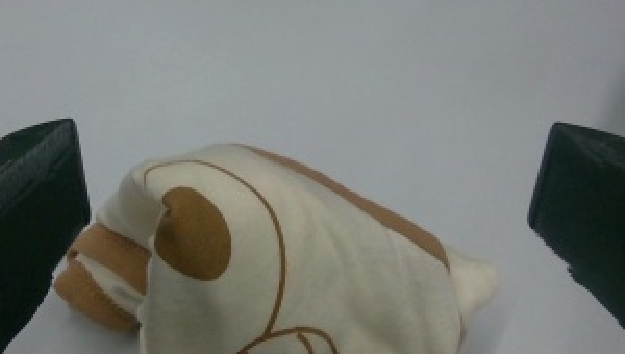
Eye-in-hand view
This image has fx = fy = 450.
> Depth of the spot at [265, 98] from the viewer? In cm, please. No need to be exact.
26
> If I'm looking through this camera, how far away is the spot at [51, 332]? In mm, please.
165
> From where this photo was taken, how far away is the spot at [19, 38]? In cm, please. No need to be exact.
27
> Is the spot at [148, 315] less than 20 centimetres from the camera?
Yep
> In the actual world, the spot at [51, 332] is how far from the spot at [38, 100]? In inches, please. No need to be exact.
5
